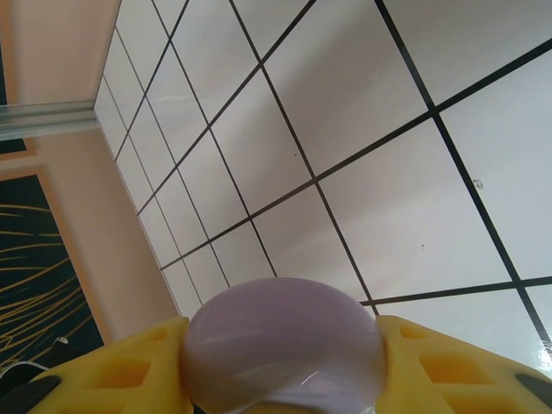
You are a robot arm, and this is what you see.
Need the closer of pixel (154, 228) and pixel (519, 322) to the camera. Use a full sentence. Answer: When pixel (154, 228) and pixel (519, 322) are compared by distance to the camera, the closer is pixel (519, 322).
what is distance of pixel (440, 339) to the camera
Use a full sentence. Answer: Pixel (440, 339) has a depth from the camera of 7.6 cm.
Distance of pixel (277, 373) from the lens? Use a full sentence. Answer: In camera coordinates, pixel (277, 373) has a depth of 7.3 cm.
